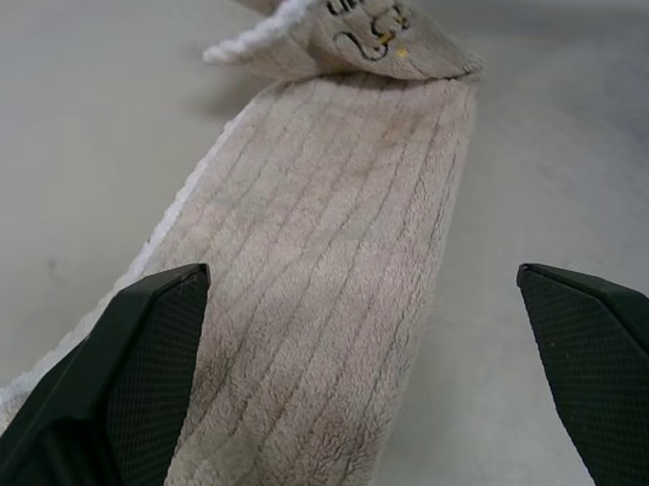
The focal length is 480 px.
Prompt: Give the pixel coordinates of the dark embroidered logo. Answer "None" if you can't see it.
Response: column 368, row 28

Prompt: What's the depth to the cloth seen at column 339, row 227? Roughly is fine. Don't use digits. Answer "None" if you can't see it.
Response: twenty centimetres

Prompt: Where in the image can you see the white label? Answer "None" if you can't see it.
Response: None

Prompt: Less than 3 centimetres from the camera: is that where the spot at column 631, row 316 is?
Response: no

